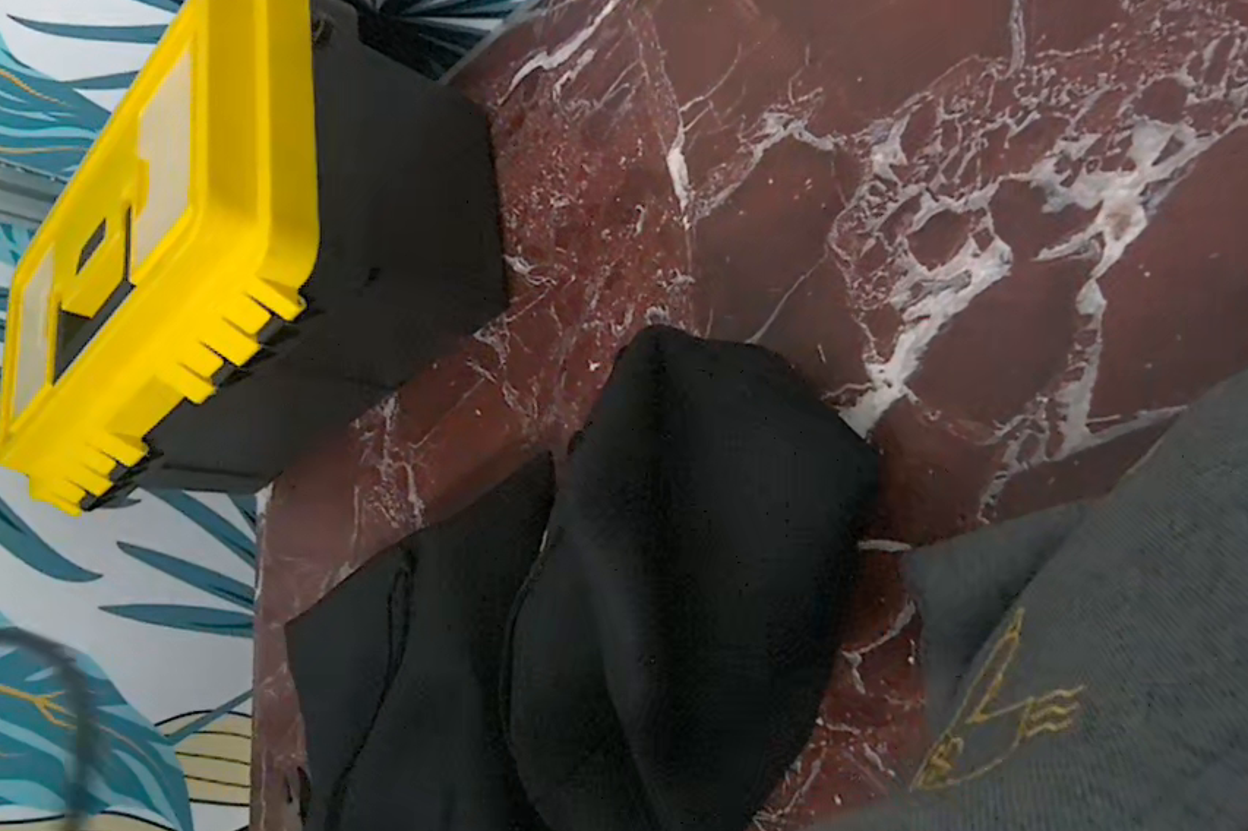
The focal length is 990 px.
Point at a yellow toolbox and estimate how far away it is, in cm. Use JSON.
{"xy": [258, 259], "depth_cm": 46.3}
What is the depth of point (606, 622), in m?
0.328
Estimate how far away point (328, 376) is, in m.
0.597
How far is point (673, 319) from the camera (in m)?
0.486
